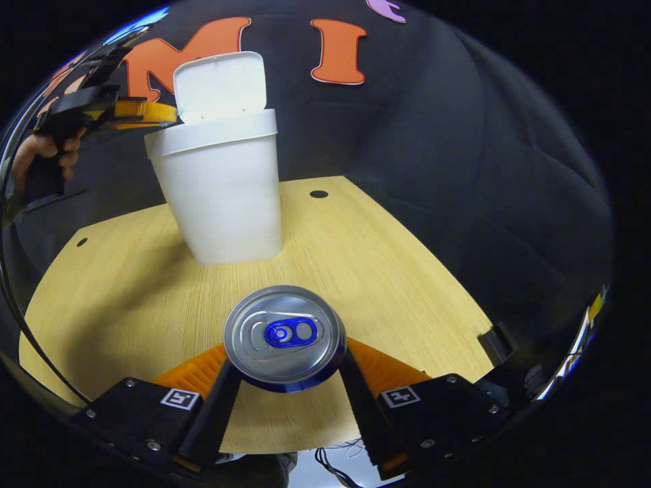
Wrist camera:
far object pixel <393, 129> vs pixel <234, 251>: pixel <393, 129>
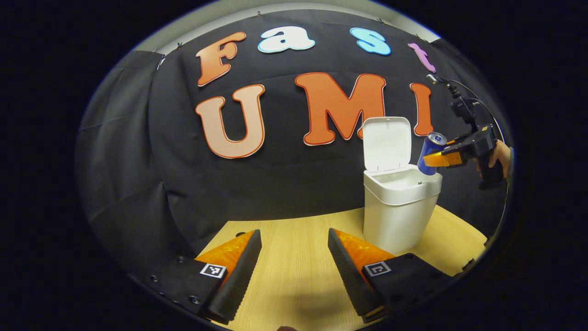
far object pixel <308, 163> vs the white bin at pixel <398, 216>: pixel <308, 163>
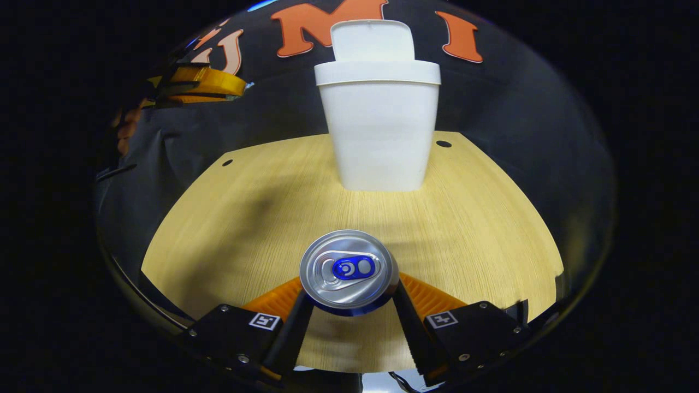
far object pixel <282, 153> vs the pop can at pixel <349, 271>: pixel <282, 153>
